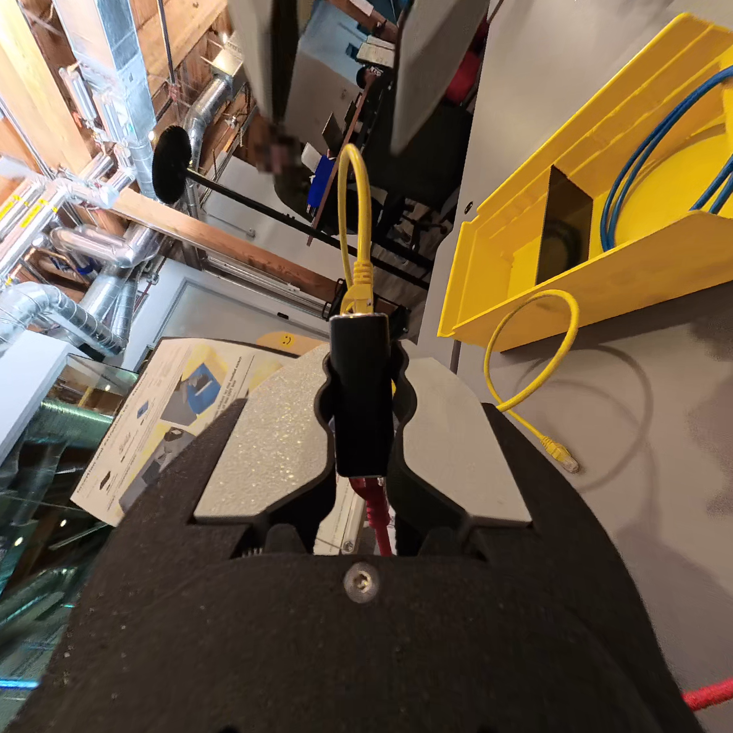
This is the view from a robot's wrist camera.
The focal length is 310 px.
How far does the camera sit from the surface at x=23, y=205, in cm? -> Around 225.5cm
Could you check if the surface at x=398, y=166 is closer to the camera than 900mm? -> No
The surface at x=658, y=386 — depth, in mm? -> Around 264mm
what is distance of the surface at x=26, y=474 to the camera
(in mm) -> Around 3165mm
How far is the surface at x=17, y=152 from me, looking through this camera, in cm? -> Around 234.0cm
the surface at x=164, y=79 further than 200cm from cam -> Yes
